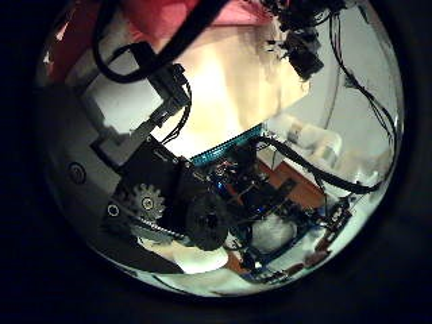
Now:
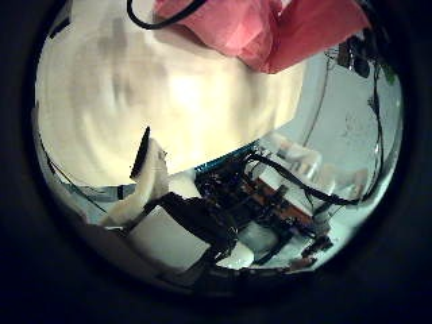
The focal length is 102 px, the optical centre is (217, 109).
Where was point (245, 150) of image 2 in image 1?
[252, 135]
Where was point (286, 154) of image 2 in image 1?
[299, 137]
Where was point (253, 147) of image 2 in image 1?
[260, 133]
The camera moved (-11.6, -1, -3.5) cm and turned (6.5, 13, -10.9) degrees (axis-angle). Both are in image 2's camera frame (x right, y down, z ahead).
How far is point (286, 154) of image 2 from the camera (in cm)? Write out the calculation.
Same point in image 1: (299, 137)
Lens distortion: too large to triangulate
Estimated depth ~ 36.4 cm
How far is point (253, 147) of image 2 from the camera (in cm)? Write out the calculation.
Same point in image 1: (260, 133)
Lens distortion: small
Corrected for the turn = (260, 133) rotated by (-6.5, -13, 10.9) degrees = (230, 149)
Disparity in x = 230 - 253 = -23 px
Pixels from centre = 230 - 217 = 13 px
Depth = (focal length * move right - pixels from centre * move ahead) / disparity = (102 * (-11.6) - 13 * (-3.5)) / (-23) = (-1183.2 - (-45.5)) / (-23) = -1137.7 / (-23) = 49.5 cm
